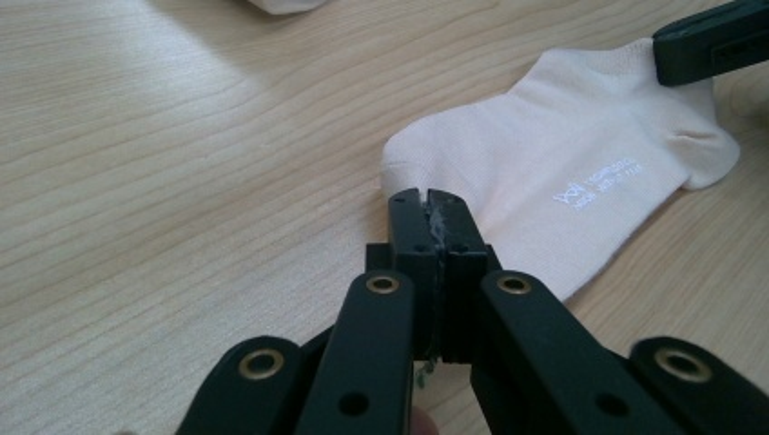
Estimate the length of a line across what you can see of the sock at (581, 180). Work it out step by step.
Real size ≈ 7.9 cm
Opposite edges: (511, 90), (626, 238)
Apparent size = √((626 − 511)² + (238 − 90)²) = 187 px
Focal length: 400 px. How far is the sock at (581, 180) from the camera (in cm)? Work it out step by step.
Distance from the camera = focal length × real size ÷ apparent size = 400 × 7.9 ÷ 187 = 16.9 cm
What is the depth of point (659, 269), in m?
0.146
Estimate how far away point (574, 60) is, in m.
0.184
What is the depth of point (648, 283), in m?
0.141
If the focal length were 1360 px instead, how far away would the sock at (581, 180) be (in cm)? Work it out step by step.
Distance from the camera = focal length × real size ÷ apparent size = 1360 × 7.9 ÷ 187 = 57.5 cm
